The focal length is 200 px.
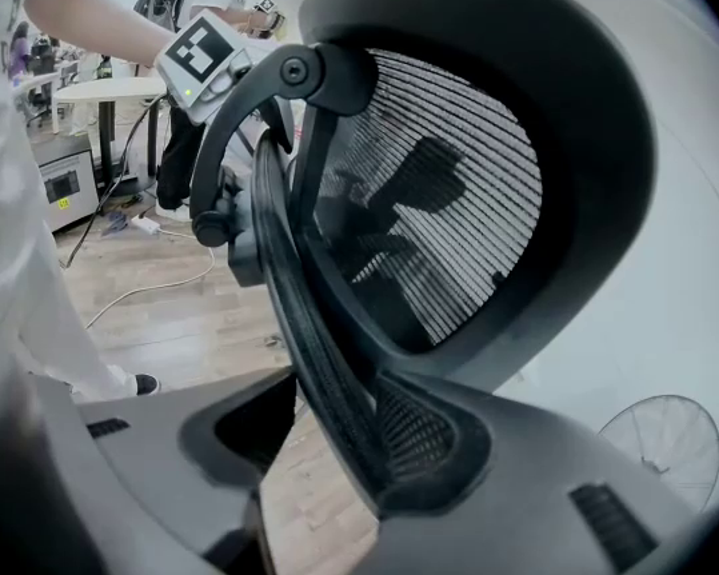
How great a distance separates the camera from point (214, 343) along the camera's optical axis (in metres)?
0.743

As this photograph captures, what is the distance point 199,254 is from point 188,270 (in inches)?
5.07

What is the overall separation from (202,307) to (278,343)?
1.347 ft

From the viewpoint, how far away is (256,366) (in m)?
0.814

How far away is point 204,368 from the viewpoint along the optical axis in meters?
0.667

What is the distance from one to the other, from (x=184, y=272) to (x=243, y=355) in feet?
1.748

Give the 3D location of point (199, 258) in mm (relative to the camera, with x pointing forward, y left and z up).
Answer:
(898, 882, 146)

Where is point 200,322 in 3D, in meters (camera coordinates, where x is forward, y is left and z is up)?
(0.751, 0.714, -0.176)

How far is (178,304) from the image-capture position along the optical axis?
717mm

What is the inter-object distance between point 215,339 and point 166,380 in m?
0.273

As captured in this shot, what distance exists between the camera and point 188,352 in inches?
25.79

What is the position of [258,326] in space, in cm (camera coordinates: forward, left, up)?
(91.5, 49.7, -20.1)

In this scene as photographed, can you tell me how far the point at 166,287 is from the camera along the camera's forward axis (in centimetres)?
71.3

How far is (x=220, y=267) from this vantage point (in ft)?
3.123

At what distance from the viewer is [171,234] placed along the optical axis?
2.788ft

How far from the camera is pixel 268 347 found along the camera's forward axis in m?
0.896

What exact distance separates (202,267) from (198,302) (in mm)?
216

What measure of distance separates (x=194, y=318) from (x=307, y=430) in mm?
794
